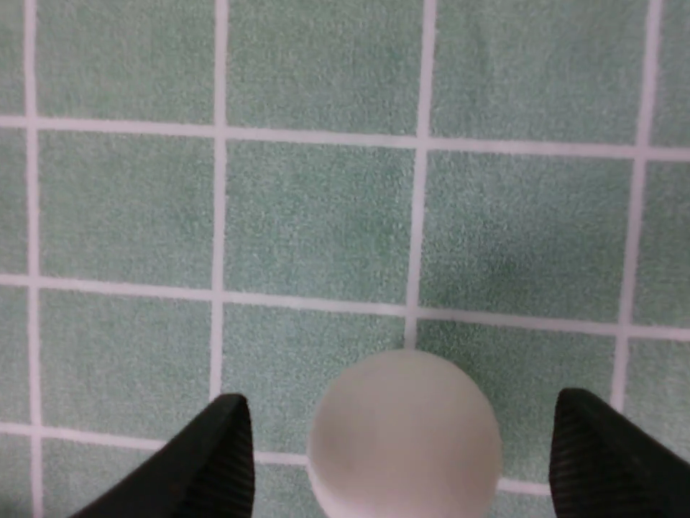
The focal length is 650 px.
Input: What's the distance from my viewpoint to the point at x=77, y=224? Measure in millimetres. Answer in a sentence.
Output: The estimated depth of the point at x=77, y=224 from the camera is 167 millimetres.
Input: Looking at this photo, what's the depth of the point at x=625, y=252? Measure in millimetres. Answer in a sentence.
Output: The point at x=625, y=252 appears at a camera distance of 144 millimetres.
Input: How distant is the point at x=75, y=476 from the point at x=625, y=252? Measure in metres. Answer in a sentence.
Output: The distance separating the point at x=625, y=252 and the point at x=75, y=476 is roughly 0.149 metres.
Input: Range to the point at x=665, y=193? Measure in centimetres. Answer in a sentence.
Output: In camera coordinates, the point at x=665, y=193 has a depth of 14.1 centimetres.
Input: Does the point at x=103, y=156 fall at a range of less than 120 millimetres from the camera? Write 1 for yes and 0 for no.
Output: 0
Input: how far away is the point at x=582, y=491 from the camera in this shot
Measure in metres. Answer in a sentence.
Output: Along the camera's viewing axis, the point at x=582, y=491 is 0.100 metres out.
